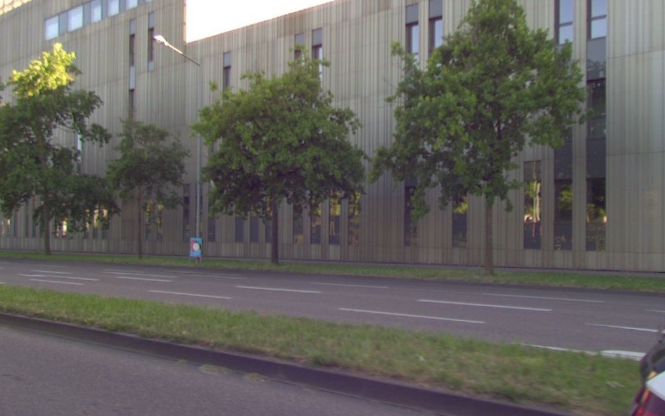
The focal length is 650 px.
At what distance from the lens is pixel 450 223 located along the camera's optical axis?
30.2 metres

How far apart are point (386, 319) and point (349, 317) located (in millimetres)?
649

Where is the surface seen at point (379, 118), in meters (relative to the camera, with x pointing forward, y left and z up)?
(33.03, -2.34, 4.36)

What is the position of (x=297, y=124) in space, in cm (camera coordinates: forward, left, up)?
(2674, 143, 329)

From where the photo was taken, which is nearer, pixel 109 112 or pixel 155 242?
pixel 155 242

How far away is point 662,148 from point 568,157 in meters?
3.52

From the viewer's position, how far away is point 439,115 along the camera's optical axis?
19.3m

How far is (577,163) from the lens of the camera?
2661 cm

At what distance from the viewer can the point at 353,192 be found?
1191 inches

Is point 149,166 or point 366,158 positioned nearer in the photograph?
point 366,158

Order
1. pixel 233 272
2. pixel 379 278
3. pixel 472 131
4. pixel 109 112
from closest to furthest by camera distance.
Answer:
pixel 472 131 < pixel 379 278 < pixel 233 272 < pixel 109 112

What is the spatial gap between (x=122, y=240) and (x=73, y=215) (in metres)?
4.00

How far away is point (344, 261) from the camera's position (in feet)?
112

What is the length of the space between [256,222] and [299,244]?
3.68m

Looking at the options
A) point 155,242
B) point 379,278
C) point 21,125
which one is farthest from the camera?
point 155,242

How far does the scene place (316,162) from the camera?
2589cm

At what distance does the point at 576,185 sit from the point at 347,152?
30.8 feet

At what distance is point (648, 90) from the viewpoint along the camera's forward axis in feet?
82.0

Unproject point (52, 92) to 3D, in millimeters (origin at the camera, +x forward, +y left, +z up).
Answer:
(38006, 16279, 6515)

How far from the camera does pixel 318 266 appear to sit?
99.1 ft

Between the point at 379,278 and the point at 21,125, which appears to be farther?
the point at 21,125

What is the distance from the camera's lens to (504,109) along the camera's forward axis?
20252 mm

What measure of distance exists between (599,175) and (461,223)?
6319 mm
